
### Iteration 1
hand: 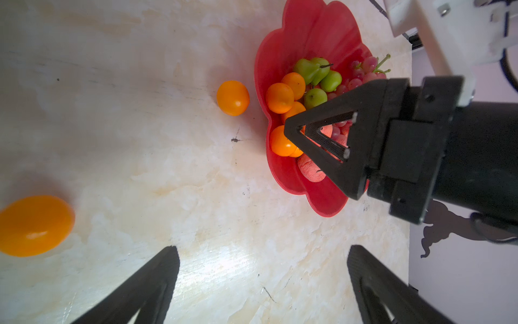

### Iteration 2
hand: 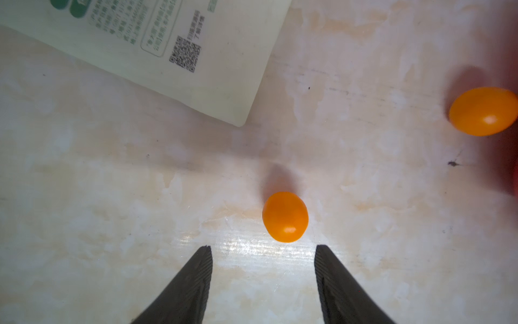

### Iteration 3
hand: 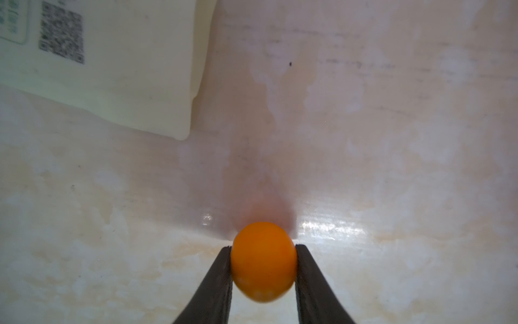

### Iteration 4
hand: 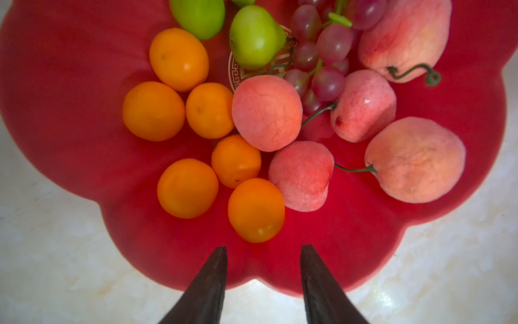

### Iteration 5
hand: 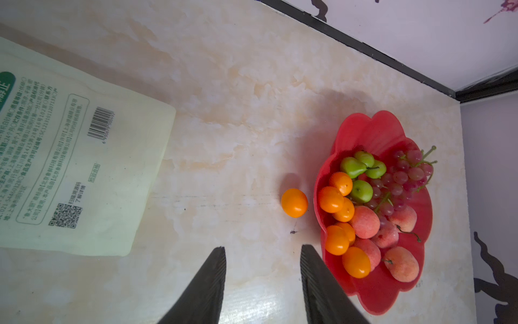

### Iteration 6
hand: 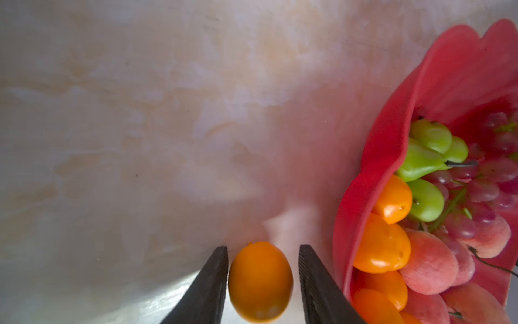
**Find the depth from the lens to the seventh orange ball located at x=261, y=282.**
8.0 centimeters.

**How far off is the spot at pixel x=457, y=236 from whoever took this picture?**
15.0 centimeters.

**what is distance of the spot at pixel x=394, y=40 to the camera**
14.0 centimeters.

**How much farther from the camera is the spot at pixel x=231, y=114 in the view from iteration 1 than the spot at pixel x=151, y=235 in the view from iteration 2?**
4.1 centimeters.

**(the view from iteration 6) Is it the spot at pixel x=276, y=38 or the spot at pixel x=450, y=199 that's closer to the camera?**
The spot at pixel x=276, y=38.

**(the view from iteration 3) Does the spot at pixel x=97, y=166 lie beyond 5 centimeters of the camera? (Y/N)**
Y.

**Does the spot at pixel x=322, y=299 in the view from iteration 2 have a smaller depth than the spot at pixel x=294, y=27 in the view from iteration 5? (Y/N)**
Y.

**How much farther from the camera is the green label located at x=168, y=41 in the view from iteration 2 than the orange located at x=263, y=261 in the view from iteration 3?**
3.0 centimeters.

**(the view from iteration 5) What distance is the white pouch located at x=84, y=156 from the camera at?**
14.5 centimeters.

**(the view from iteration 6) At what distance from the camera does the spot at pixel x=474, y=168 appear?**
15.1 centimeters.

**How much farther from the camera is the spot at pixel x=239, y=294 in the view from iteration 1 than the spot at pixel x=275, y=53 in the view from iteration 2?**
7.9 centimeters.

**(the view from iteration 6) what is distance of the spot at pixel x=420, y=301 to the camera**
13.6 centimeters.

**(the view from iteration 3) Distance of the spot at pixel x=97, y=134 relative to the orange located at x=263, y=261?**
9.8 centimeters.

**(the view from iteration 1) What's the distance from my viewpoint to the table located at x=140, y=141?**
15.4 centimeters.

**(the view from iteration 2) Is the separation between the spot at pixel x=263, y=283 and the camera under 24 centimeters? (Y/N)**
Y.

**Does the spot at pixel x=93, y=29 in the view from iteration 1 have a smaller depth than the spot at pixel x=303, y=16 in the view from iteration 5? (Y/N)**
Y.

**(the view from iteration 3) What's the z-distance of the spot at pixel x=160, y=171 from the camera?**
9.4 centimeters.

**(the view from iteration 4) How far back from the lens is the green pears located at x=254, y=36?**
10.2 centimeters.

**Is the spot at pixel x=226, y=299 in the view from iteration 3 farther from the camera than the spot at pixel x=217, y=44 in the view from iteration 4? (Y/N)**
N.

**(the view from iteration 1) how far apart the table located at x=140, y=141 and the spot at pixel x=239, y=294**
18.8 centimeters.

